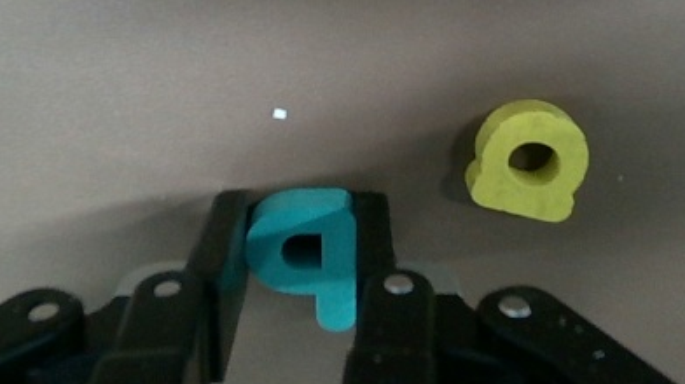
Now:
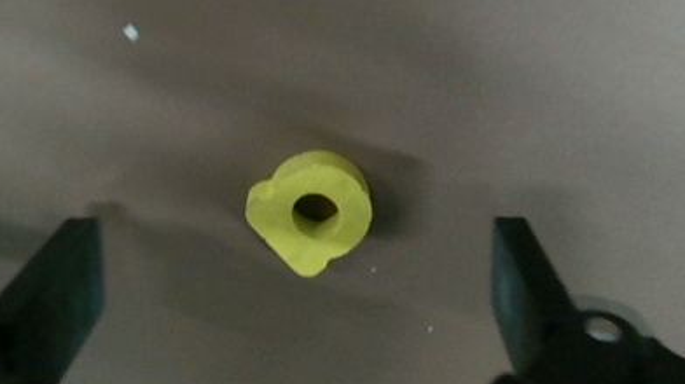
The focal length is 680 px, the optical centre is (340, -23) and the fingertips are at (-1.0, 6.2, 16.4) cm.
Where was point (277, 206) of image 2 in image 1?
[496, 175]
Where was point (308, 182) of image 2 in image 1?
[508, 138]
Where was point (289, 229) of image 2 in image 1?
[518, 189]
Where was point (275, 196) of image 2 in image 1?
[488, 168]
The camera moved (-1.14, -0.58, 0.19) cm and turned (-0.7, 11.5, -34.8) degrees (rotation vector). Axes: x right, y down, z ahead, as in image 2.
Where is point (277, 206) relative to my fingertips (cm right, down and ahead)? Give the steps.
In image 1: (496, 175)
Lens distortion: small
Without the rotation = (496, 175) rotated by (0.7, -11.5, 34.8) degrees = (229, 178)
Parallax in x = 229 - 277 = -48 px
Pixels from centre = 229 - 340 = -111 px
Depth = (focal length * move right - pixels from centre * move ahead) / parallax = (680 * (-1.14) - (-111) * 0.19) / (-48) = (-775.2 - (-21.09)) / (-48) = -754.11 / (-48) = 15.7 cm
Right of the camera = (x - centre x) * depth / focal length = (277 - 340) * 15.7 / 680 = -1.5 cm
Down from the camera = (y - centre y) * depth / focal length = (206 - (-23)) * 15.7 / 680 = 5.3 cm
From the fingertips = (right, down, depth) - fingertips = (-1.5, 5.3, 15.7) - (-1.0, 6.2, 16.4) = (-0.5, -0.9, -0.7) cm
Between the fingers? yes
